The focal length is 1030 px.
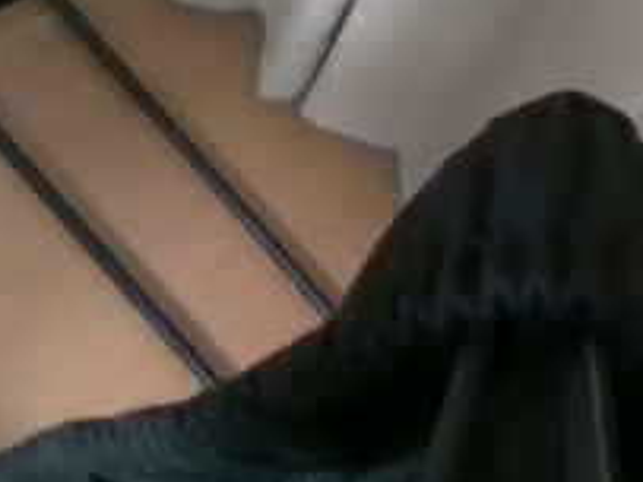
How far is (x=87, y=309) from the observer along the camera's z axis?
4.187 feet

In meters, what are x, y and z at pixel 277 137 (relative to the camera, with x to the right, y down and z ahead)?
(-0.050, -0.136, 1.409)

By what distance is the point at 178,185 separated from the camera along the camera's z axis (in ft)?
4.45

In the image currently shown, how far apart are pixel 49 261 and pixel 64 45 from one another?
0.29 m

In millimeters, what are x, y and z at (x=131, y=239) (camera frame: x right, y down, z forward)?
(-218, -1, 1317)

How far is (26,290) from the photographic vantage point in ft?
4.15

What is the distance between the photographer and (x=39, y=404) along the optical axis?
1223 mm

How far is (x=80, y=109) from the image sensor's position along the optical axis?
53.54 inches

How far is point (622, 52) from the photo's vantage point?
3.032 ft

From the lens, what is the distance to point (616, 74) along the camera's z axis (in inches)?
37.75

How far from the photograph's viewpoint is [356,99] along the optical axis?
1311mm

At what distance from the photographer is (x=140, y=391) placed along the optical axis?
1252 millimetres

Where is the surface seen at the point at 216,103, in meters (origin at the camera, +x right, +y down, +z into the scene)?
(-0.127, -0.180, 1.405)

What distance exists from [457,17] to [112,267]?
507 mm
